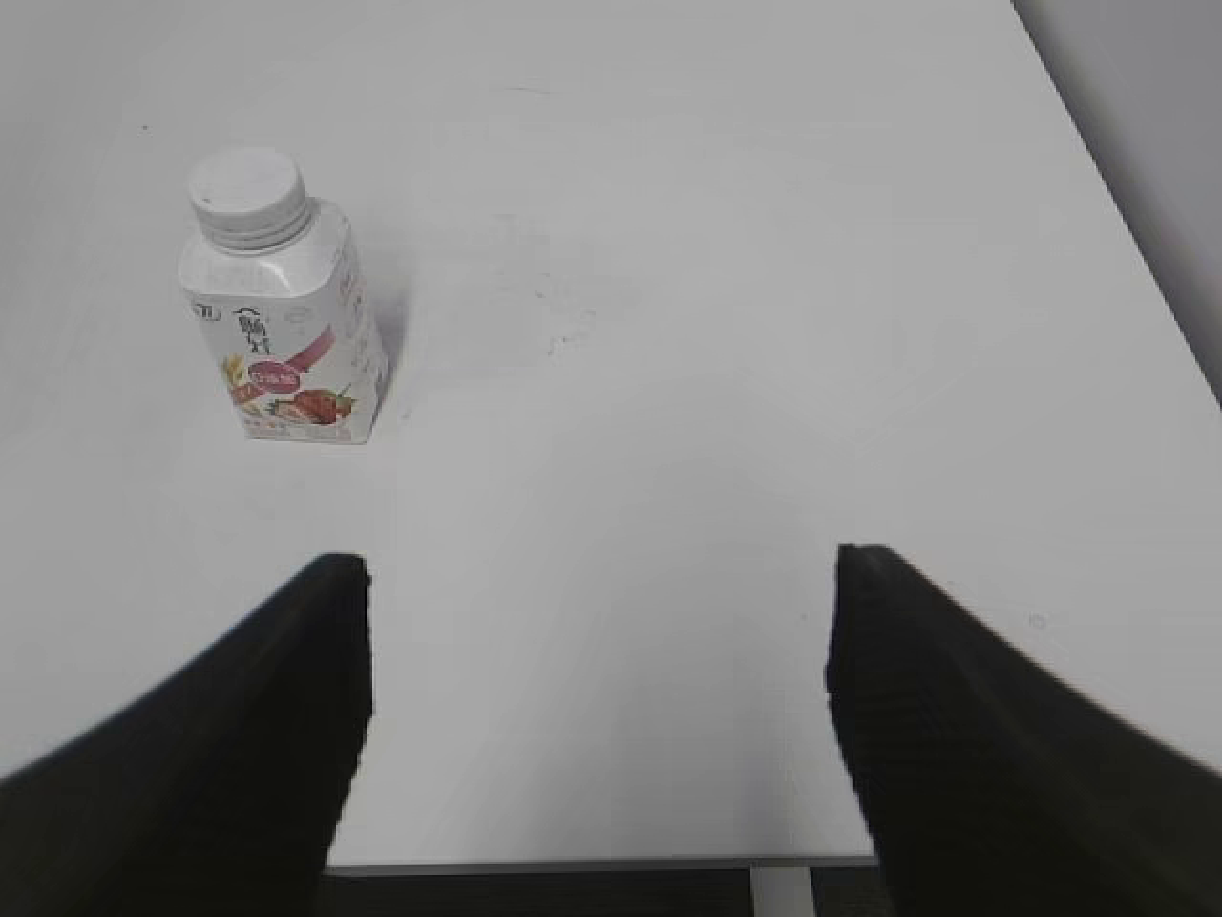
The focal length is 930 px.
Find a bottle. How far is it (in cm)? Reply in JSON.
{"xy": [289, 344], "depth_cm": 36.3}
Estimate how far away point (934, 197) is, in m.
0.525
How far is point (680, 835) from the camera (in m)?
0.323
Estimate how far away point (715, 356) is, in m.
0.453
